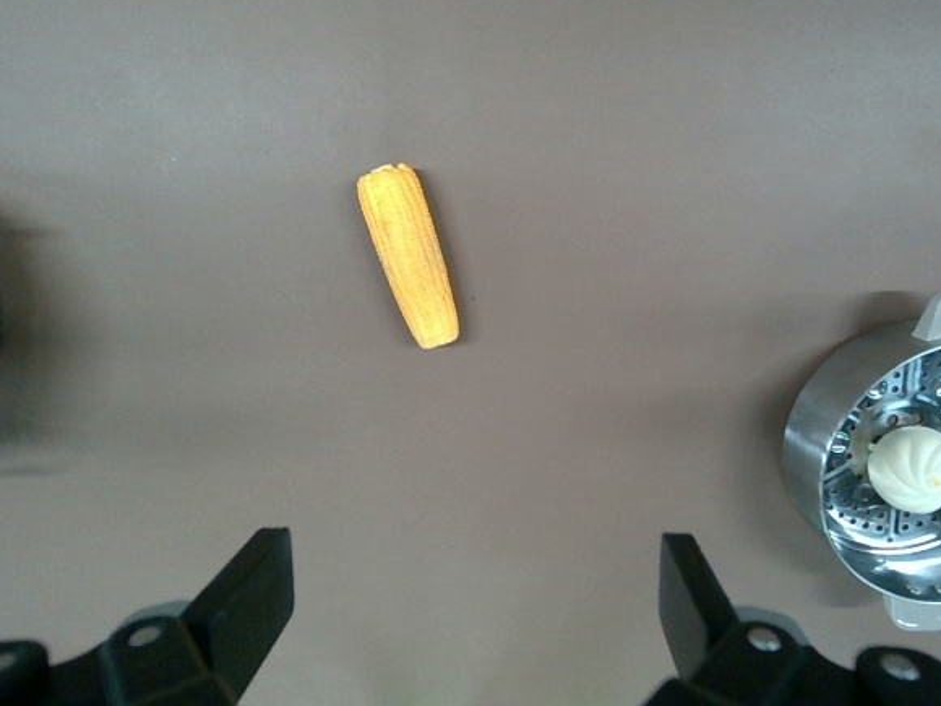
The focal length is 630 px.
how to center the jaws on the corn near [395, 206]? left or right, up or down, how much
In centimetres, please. Depth aside, aligning with the corn near [395, 206] needs a move of 8.7 cm left and 10.9 cm up.
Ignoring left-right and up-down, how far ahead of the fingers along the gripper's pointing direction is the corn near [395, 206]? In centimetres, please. The forward distance from the fingertips along the approach axis to the corn near [395, 206] is 34.9 cm.
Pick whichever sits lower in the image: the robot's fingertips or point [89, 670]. Point [89, 670] is lower in the image.
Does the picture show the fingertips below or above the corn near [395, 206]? The fingertips appear below the corn near [395, 206] in the picture.
